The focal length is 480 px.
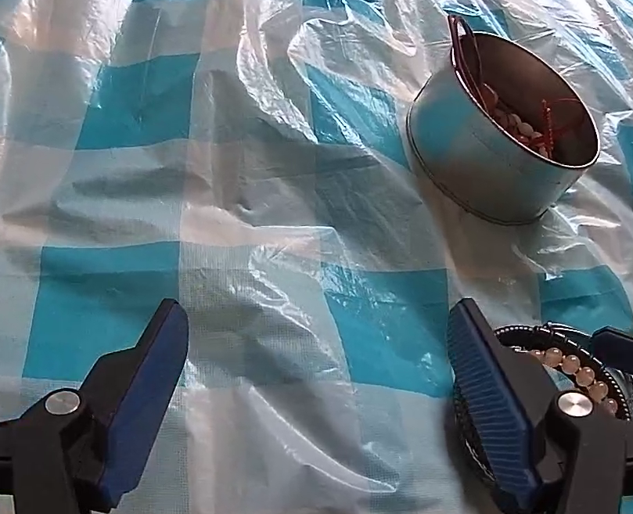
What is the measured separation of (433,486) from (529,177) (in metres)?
0.143

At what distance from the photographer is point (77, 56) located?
0.211 meters

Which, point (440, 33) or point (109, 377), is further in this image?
point (440, 33)

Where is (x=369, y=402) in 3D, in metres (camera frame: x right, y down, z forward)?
(0.017, 0.048, 0.154)

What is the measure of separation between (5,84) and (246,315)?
0.162m

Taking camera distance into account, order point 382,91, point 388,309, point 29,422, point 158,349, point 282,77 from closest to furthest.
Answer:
point 29,422 < point 158,349 < point 388,309 < point 282,77 < point 382,91

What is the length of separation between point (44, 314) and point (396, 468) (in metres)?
0.130

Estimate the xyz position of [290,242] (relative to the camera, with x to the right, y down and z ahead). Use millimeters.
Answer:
(-10, -6, 193)

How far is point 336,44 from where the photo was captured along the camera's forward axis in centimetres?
25.0

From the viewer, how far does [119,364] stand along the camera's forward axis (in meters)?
0.094

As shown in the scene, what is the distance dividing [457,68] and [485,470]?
0.176 meters

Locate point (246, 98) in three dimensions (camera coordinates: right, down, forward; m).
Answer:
(-0.032, -0.072, 0.210)

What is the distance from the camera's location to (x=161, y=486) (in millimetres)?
134

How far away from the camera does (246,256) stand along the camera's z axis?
0.591 feet

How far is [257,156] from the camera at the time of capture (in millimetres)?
205

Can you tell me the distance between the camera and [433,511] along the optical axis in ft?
0.443

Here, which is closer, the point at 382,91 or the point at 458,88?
the point at 458,88

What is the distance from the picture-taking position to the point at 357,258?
20.1cm

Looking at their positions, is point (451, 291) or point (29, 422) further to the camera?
point (451, 291)

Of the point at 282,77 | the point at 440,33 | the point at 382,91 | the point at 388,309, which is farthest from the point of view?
the point at 440,33

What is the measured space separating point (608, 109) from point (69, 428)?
364 mm

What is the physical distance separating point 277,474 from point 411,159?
165 millimetres

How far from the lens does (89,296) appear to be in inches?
6.43
